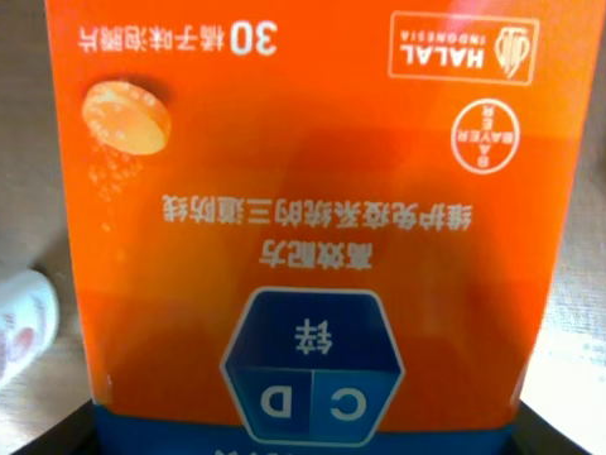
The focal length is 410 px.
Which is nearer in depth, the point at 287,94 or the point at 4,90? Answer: The point at 287,94.
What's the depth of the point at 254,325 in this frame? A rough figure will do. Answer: About 6 centimeters.
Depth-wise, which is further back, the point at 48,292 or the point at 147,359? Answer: The point at 48,292.
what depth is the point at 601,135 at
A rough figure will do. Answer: About 22 centimeters.
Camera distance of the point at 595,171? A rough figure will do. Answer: About 23 centimeters.
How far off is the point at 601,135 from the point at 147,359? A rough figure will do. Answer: About 25 centimeters.
